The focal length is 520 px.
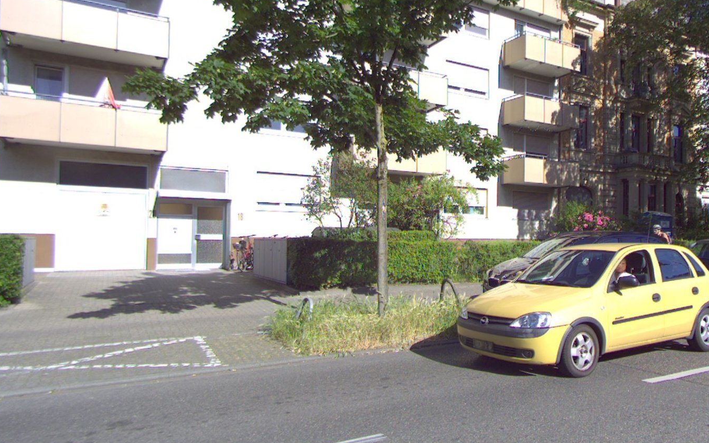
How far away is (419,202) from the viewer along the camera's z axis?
1806 cm

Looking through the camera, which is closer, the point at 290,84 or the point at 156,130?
the point at 290,84

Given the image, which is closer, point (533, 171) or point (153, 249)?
point (153, 249)

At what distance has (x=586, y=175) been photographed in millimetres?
26394

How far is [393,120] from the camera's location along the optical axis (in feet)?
28.5

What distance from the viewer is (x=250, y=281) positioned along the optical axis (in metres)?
13.9

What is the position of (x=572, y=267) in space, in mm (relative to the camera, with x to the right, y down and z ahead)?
(3276, 658, 7433)

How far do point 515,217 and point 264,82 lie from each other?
65.5 feet

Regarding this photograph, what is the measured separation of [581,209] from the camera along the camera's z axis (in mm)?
22798

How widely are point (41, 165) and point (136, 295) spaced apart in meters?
7.71

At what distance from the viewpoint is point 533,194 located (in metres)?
25.0

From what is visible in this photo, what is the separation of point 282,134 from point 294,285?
28.1 ft

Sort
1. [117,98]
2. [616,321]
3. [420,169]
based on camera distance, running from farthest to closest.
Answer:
1. [420,169]
2. [117,98]
3. [616,321]

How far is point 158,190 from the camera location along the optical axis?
16.8m

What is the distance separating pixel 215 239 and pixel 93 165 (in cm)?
431

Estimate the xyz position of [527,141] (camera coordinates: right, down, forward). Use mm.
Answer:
(8635, -3809, 24879)

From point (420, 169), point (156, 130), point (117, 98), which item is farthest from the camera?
point (420, 169)

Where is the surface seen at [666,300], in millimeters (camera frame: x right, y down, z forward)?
(3856, 935, 6014)

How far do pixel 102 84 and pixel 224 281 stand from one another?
691 centimetres

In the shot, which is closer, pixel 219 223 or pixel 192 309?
pixel 192 309

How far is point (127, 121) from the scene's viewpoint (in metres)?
15.9

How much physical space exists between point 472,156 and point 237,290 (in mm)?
6060

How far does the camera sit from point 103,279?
13.6 m
